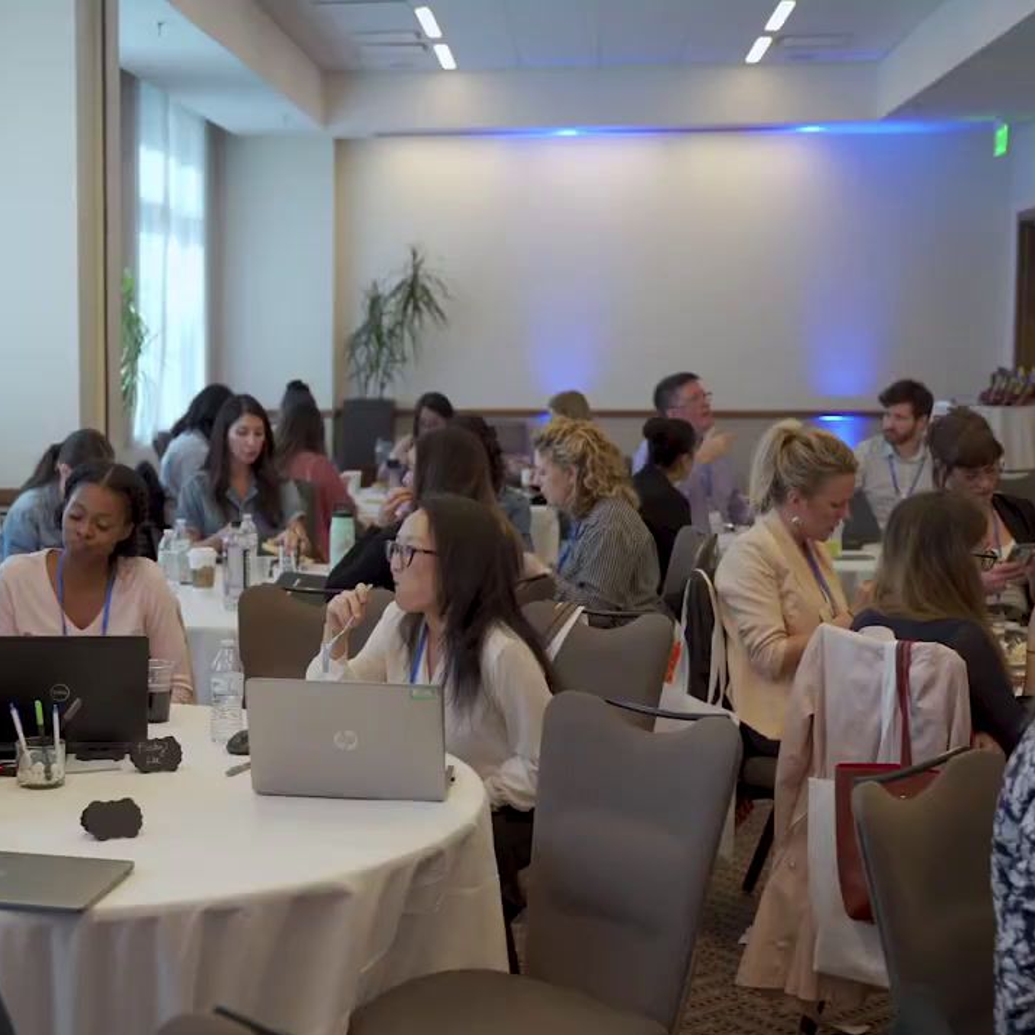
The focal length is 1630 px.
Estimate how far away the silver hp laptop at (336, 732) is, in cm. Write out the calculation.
Endpoints: (247, 736), (445, 743)
Physical size ≈ 36.7 cm
Size in pixels = √((445 − 247)² + (743 − 736)²) = 198 px
Depth = focal length × physical size / size in pixels = 1630 × 36.7 / 198 = 302.1 cm
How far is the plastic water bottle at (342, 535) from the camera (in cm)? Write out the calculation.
Endpoints: (338, 510), (337, 564)
Physical size ≈ 21.4 cm
Size in pixels = √((338 − 337)² + (564 − 510)²) = 54 px
Depth = focal length × physical size / size in pixels = 1630 × 21.4 / 54 = 646.0 cm
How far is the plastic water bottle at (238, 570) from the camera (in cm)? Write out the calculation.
Endpoints: (233, 527), (235, 606)
Physical size ≈ 28.2 cm
Size in pixels = √((235 − 233)² + (606 − 527)²) = 79 px
Depth = focal length × physical size / size in pixels = 1630 × 28.2 / 79 = 581.8 cm
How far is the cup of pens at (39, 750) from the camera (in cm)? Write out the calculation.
Endpoints: (36, 701), (44, 789)
Physical size ≈ 17.0 cm
Size in pixels = √((44 − 36)² + (789 − 701)²) = 88 px
Depth = focal length × physical size / size in pixels = 1630 × 17.0 / 88 = 314.9 cm
